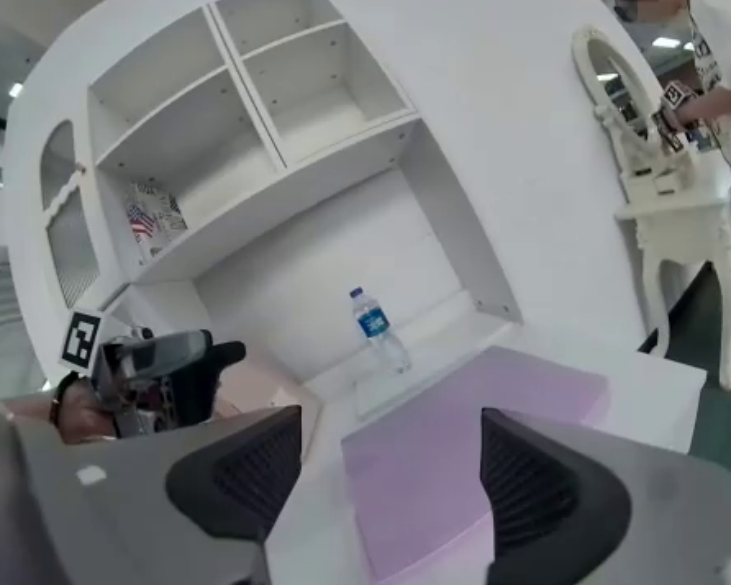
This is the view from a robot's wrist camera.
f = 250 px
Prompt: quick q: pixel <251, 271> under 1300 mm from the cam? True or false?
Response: true

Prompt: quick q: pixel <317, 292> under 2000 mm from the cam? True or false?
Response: true

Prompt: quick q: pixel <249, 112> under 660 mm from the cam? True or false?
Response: true

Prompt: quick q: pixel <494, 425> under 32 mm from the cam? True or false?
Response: false

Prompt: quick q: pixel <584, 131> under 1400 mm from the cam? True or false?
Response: true

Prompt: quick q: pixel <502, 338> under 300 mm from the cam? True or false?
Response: false

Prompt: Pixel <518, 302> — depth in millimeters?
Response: 475

